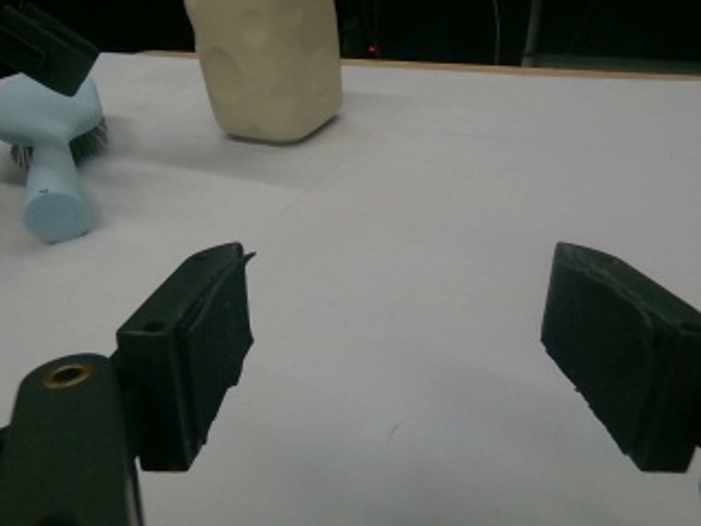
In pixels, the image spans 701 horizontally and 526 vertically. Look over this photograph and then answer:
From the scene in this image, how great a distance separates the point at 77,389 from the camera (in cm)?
6.5

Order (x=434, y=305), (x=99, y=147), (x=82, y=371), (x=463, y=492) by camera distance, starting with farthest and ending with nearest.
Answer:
(x=99, y=147) → (x=434, y=305) → (x=463, y=492) → (x=82, y=371)

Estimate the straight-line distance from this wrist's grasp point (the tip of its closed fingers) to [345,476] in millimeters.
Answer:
62

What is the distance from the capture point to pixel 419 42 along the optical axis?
1.491m

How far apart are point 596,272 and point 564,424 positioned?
0.081m

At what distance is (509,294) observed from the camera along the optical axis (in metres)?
0.194

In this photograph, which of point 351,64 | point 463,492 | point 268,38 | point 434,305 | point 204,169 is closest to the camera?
point 463,492

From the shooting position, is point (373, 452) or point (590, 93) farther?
point (590, 93)

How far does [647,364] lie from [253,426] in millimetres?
120

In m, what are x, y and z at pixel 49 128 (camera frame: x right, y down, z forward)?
(-0.199, -0.089, 0.315)

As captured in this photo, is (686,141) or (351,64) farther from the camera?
(351,64)

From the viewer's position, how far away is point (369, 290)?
204mm

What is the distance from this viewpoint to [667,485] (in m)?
0.126

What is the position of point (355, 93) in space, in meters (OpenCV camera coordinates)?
(0.005, -0.151, 0.424)

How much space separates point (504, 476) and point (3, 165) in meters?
0.397

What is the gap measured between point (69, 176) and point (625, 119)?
36.0 centimetres

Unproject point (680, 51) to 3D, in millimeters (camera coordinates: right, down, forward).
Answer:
(866, -555, 1224)

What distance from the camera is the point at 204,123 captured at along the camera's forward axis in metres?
0.392

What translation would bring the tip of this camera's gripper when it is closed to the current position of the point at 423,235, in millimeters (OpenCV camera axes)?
(25, -20, 122)

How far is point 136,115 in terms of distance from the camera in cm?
42.4

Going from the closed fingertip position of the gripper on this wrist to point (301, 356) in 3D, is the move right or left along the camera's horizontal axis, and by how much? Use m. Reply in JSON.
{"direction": "left", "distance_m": 0.029}

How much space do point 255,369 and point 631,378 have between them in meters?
0.129

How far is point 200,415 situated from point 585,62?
61.02 inches

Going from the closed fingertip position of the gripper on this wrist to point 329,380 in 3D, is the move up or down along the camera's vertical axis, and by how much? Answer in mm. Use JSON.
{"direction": "down", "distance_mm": 35}

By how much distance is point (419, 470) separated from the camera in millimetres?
137

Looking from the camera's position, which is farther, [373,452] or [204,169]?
[204,169]

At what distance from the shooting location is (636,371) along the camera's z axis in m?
0.072
